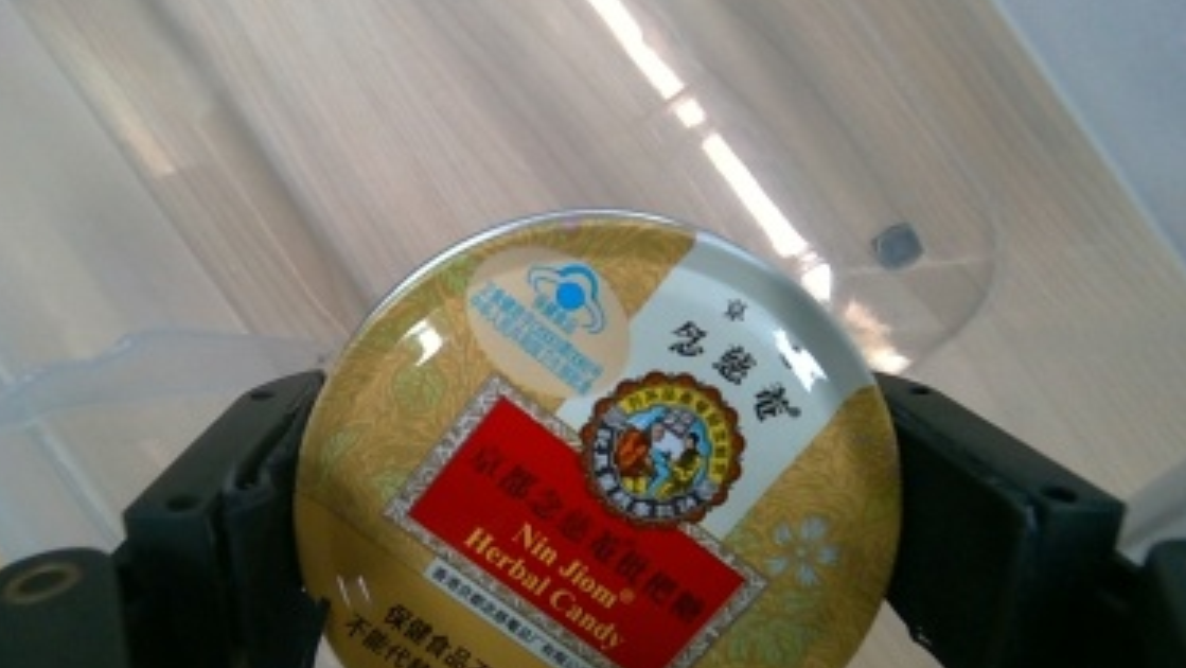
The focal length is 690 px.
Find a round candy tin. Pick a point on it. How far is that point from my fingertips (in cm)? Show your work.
Where the fingertips would meet: at (574, 400), depth ≈ 11.2 cm
Round candy tin: at (599, 494), depth ≈ 7.2 cm
Forward = object depth - fingertip depth = 7.2 - 11.2 = -4.0 cm
Right of the fingertips ≈ -0.1 cm
Down from the fingertips ≈ 0.8 cm
Straight-line distance = √(forward² + right² + down²) = √((-4.0)² + (-0.1)² + 0.8²) = 4.1 cm
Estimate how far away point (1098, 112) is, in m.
0.18
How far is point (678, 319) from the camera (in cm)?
7.0
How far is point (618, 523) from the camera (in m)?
0.07
